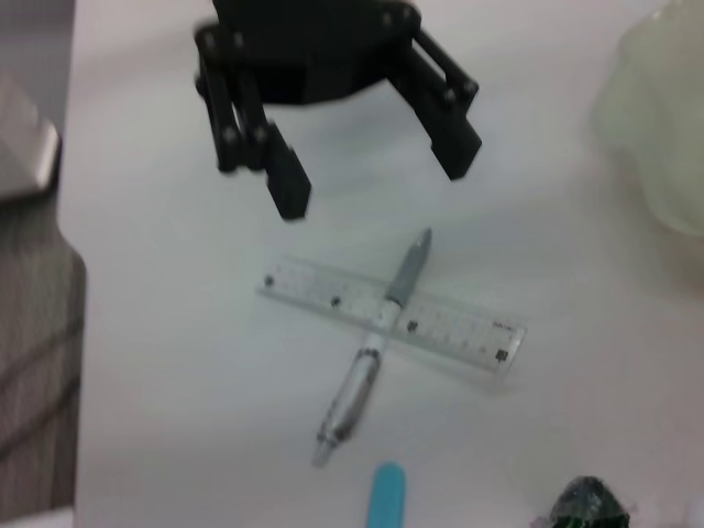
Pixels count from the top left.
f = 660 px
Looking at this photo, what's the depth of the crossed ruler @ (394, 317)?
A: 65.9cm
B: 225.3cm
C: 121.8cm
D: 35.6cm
D
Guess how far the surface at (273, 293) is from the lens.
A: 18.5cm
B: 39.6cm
B
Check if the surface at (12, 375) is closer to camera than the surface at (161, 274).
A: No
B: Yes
A
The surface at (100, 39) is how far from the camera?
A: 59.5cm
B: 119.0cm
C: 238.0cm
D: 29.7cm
A
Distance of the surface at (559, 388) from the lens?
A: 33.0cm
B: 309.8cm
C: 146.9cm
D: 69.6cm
A
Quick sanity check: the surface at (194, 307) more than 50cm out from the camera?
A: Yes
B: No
B
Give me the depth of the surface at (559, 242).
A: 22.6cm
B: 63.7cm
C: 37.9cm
C
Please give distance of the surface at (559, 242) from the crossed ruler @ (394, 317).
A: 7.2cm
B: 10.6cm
B
